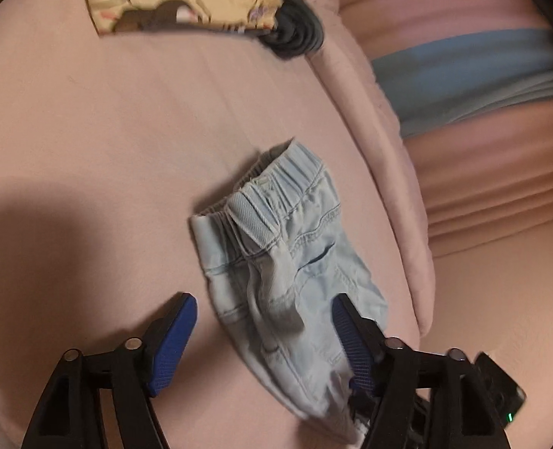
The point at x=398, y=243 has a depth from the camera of 0.710m.
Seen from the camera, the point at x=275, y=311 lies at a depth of 0.131m.
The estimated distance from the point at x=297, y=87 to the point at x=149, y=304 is 0.367m.
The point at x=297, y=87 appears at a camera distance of 0.337m.
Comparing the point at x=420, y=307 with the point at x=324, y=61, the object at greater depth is the point at x=420, y=307.
